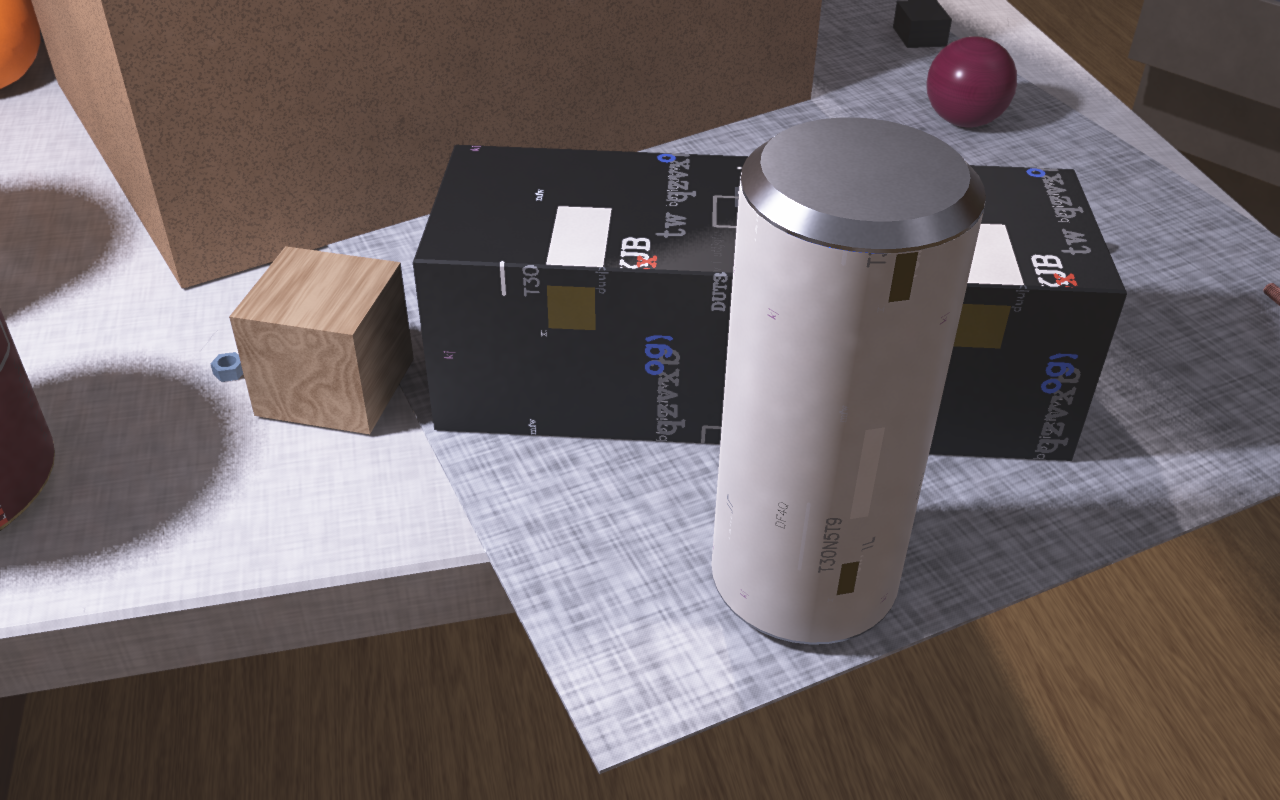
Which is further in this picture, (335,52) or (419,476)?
(335,52)

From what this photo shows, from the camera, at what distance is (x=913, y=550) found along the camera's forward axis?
36.0 centimetres

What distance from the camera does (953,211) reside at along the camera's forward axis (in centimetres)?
25.2

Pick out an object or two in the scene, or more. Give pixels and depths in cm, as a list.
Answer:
- ball (971, 81): 53.4 cm
- nut (227, 367): 41.5 cm

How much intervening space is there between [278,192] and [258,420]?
10.0 cm

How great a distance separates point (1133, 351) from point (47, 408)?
1.229 ft

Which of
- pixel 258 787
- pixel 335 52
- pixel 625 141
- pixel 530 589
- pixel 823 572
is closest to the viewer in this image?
pixel 823 572

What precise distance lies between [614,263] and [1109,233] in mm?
244

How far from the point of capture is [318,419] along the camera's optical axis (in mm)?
396

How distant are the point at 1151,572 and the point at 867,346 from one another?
1.269 m

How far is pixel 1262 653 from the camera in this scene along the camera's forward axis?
1307mm

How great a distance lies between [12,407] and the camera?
0.352 m

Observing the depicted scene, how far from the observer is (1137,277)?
0.470 meters

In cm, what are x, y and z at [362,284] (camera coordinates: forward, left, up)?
(39.0, 8.9, 3.7)

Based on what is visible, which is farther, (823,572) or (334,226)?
(334,226)

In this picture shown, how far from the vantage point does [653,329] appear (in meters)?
0.365

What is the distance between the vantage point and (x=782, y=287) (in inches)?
10.26

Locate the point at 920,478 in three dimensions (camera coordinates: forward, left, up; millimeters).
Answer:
(305, -70, -20)
